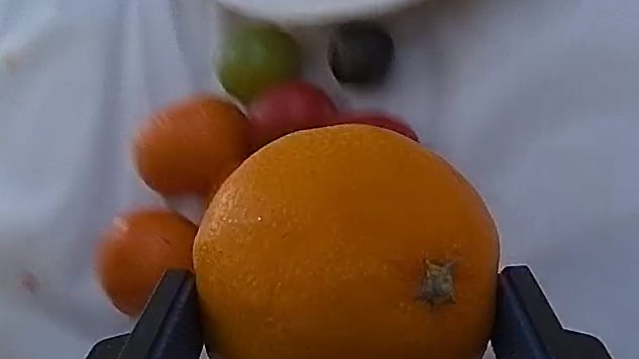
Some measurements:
Prompt: how wide the green fruit seen at x=261, y=58 is? (Unit: centimeters) Just the number.
Response: 3

Prompt: Estimate the distance from the camera to the green fruit seen at x=261, y=58. (Unit: centimeters) Just the number.
Response: 23

